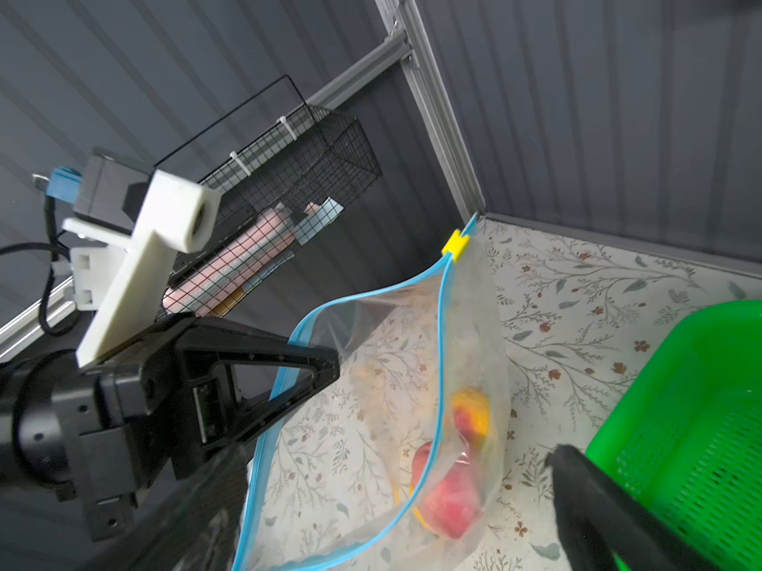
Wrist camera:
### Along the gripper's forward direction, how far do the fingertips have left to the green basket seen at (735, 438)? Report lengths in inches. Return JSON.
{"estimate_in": 6.0}

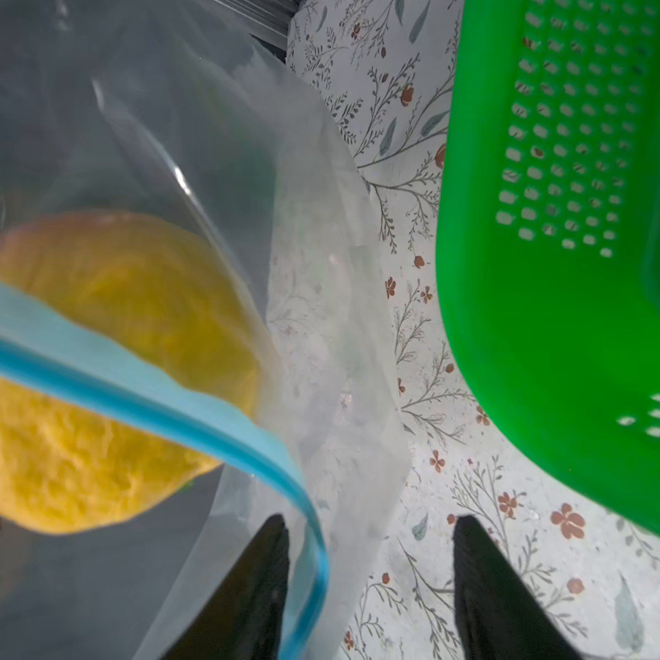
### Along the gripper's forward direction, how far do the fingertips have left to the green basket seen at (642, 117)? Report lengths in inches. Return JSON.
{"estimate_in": 4.6}

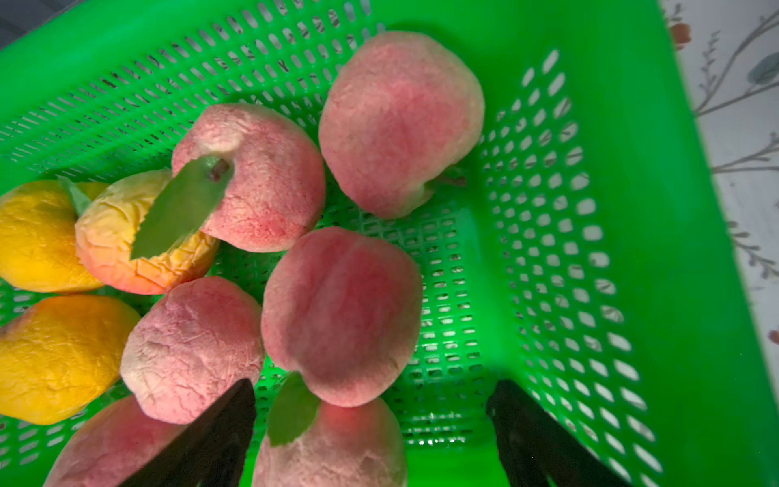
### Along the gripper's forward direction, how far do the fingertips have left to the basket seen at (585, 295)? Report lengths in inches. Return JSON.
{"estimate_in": 0.7}

